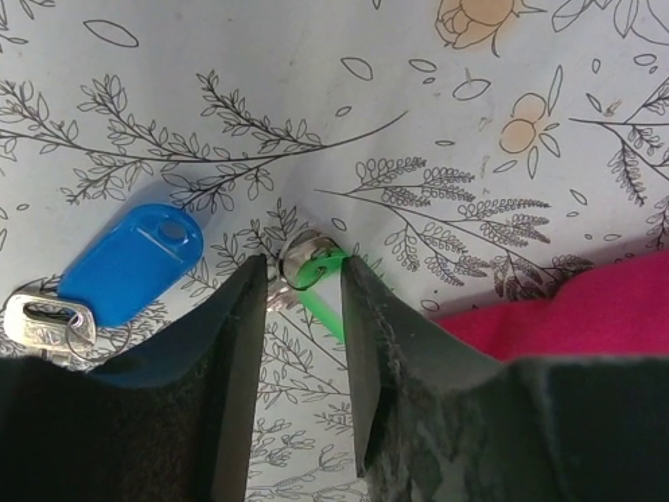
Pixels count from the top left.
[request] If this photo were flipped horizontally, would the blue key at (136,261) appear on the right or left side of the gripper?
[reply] right
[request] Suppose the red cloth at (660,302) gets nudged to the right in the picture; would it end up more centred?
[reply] no
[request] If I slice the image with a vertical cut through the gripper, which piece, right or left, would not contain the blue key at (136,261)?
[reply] right
